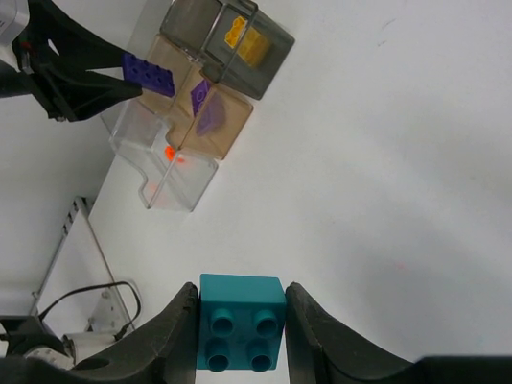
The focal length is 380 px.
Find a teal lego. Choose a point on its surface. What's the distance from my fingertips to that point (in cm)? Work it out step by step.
Where the fingertips would meet: at (243, 292), depth ≈ 14.9 cm
Teal lego: at (240, 326), depth ≈ 13.3 cm
Forward = object depth - fingertip depth = 13.3 - 14.9 = -1.6 cm
Right of the fingertips ≈ -0.1 cm
Down from the fingertips ≈ 1.0 cm
Straight-line distance = sqrt(forward^2 + right^2 + down^2) = sqrt((-1.6)^2 + (-0.1)^2 + 1.0^2) = 1.9 cm
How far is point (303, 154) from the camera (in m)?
0.37
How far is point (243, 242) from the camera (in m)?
0.41
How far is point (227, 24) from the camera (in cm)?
47.2
